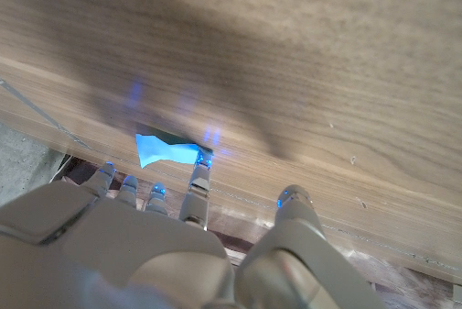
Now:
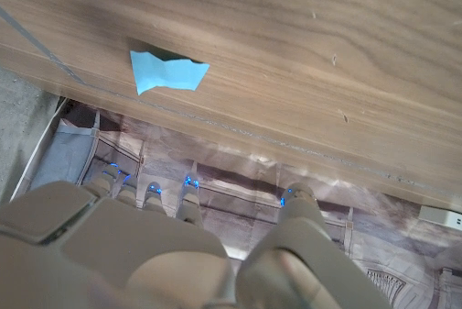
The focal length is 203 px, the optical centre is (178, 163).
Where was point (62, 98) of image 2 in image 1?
[67, 156]
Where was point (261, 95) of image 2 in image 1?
[270, 177]
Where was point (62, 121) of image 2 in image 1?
[64, 178]
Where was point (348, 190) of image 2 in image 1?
[366, 262]
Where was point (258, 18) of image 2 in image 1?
[270, 122]
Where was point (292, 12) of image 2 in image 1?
[307, 121]
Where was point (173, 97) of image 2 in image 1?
[177, 168]
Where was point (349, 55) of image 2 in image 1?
[369, 158]
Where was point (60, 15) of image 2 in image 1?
[70, 100]
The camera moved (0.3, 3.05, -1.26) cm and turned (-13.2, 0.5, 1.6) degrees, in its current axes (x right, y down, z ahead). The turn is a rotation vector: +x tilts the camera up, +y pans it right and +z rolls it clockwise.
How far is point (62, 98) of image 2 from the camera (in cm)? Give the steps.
In image 1: (67, 156)
Lens distortion: small, but non-square pixels can throw off triangulation
Estimated depth ≈ 66.2 cm
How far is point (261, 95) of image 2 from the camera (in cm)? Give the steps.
In image 1: (270, 177)
Lens distortion: small, but non-square pixels can throw off triangulation
Estimated depth ≈ 22.5 cm
